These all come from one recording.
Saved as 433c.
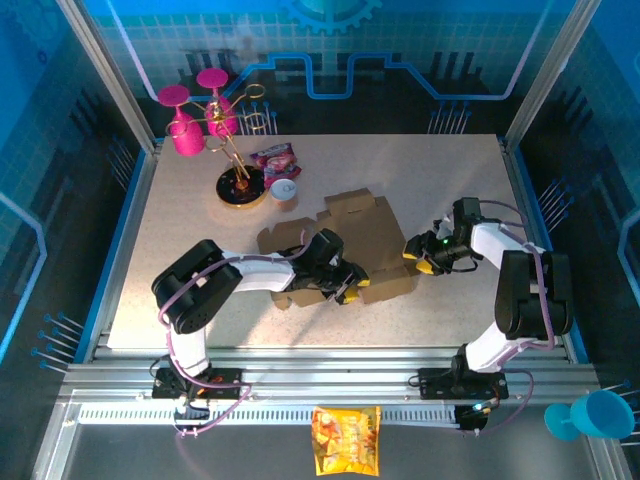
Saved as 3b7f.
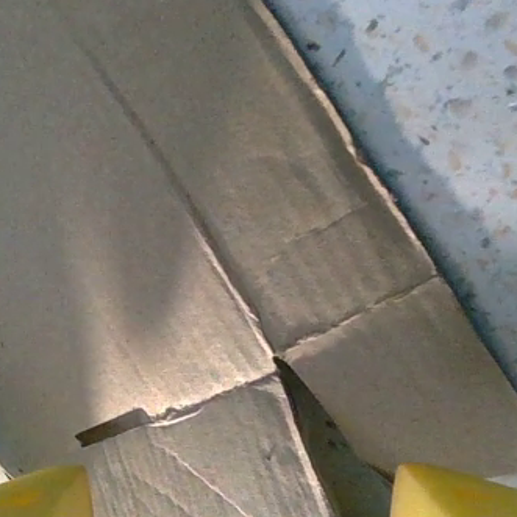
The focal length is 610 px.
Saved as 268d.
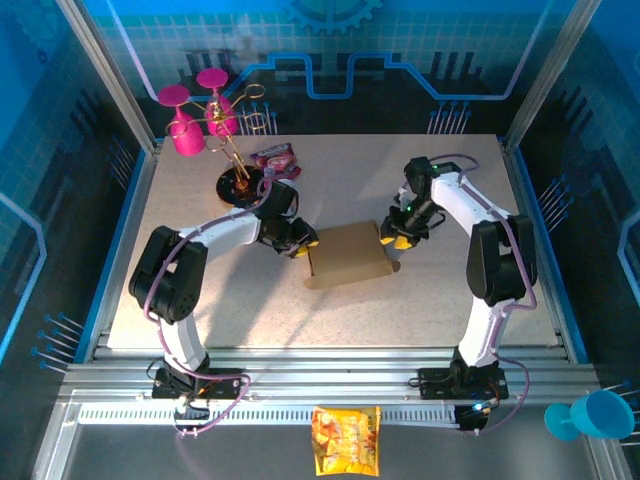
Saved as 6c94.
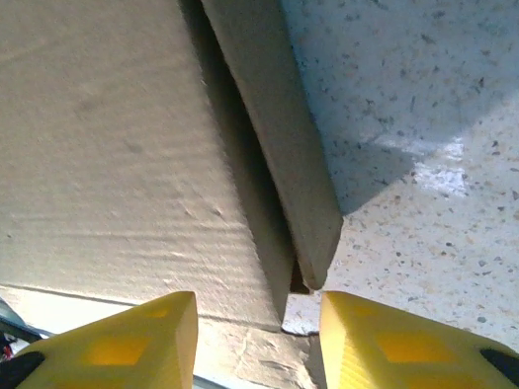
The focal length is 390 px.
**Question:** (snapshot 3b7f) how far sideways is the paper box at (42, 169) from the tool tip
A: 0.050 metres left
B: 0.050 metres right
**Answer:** A

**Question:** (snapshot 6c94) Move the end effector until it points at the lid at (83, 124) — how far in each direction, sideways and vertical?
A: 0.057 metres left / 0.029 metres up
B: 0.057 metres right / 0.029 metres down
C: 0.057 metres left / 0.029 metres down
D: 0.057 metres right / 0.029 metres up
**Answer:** A

